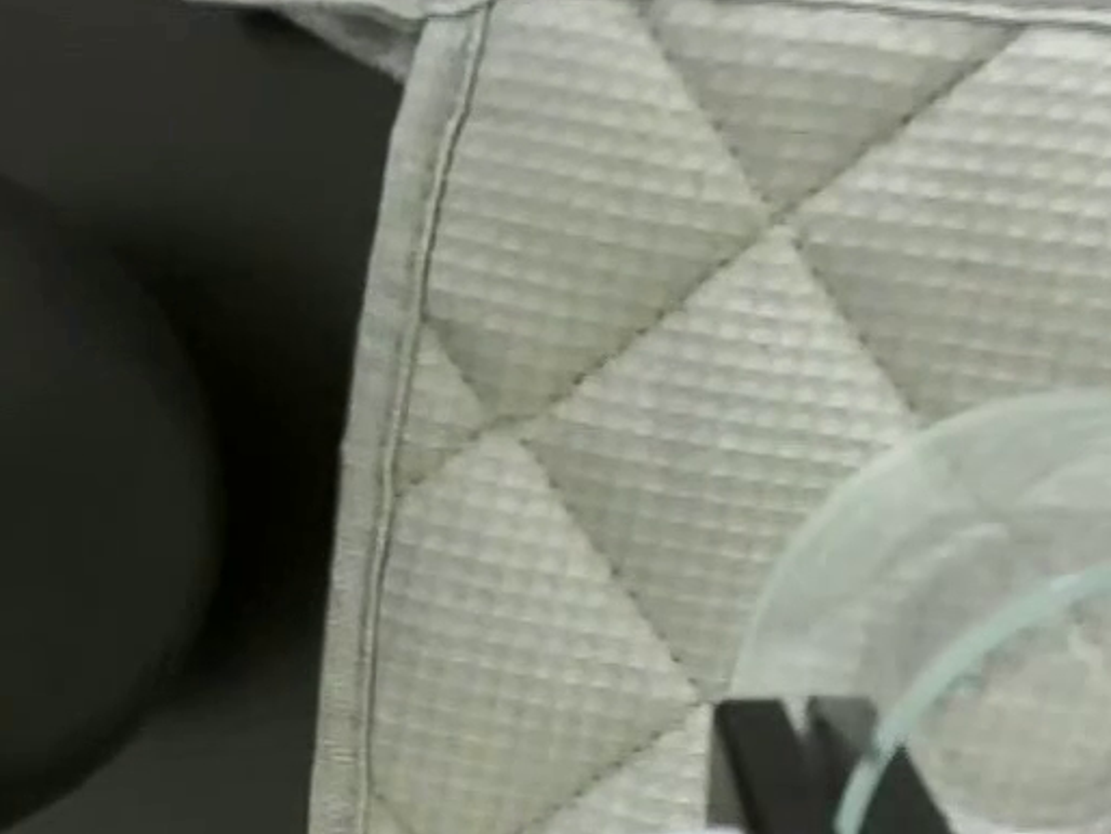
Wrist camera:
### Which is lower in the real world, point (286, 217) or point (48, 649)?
Point (286, 217) is lower.

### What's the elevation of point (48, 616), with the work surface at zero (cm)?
Its height is 7.6cm.

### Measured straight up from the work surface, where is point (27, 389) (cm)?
It's 7.3cm up.

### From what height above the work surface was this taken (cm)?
It's 25.4cm up.

